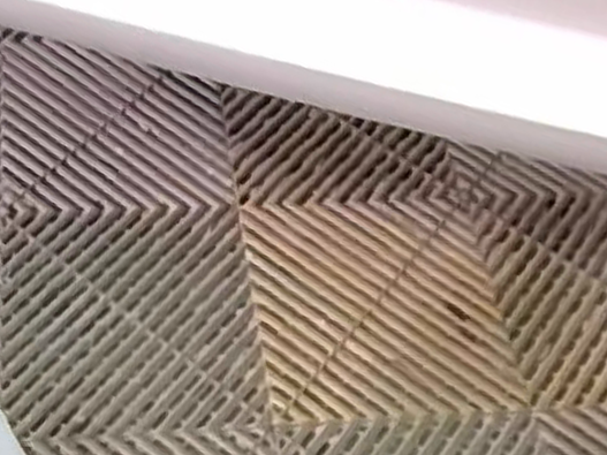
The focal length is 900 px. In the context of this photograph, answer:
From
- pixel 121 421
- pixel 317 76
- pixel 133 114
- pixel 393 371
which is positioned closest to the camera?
pixel 121 421

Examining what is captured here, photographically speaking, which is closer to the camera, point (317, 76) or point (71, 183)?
point (71, 183)

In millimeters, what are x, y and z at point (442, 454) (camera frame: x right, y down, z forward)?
(103, 171, 694)

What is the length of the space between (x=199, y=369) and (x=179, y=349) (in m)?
0.023

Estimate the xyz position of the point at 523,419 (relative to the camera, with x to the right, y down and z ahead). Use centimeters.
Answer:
(16.6, 14.9, 72.2)

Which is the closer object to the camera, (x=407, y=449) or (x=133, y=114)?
(x=407, y=449)

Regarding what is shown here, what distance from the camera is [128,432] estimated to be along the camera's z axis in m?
0.656

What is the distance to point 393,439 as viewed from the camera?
2.270 ft

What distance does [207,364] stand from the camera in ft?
2.287

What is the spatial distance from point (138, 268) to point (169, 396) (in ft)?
0.382

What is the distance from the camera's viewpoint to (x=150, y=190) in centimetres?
77.0

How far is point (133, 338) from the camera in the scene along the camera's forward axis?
0.697m

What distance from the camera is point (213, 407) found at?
0.678m

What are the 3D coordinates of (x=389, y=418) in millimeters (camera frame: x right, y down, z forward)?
(65, 147, 702)

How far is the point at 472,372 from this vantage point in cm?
73.8

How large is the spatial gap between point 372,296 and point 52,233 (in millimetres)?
271

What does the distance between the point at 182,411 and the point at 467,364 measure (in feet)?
0.757

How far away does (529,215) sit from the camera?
2.737 feet

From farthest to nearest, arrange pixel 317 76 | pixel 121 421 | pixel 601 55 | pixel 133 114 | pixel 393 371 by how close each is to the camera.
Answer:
pixel 601 55 > pixel 317 76 > pixel 133 114 > pixel 393 371 > pixel 121 421

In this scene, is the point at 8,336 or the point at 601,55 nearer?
the point at 8,336

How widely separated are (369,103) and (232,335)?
41.8 cm

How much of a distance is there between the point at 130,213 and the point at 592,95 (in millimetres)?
686

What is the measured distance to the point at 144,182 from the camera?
2.542ft
